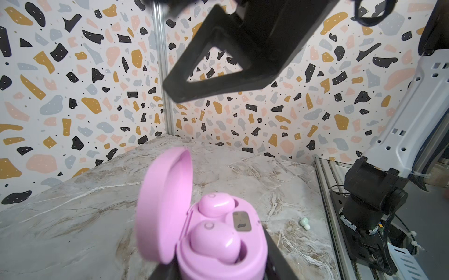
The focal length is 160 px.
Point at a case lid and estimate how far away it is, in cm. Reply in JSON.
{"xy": [161, 184], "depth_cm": 6.4}
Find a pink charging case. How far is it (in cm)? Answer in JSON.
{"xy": [212, 231], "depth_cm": 6.9}
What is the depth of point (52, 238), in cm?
31.2
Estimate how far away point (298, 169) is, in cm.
57.2
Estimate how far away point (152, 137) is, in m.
0.797
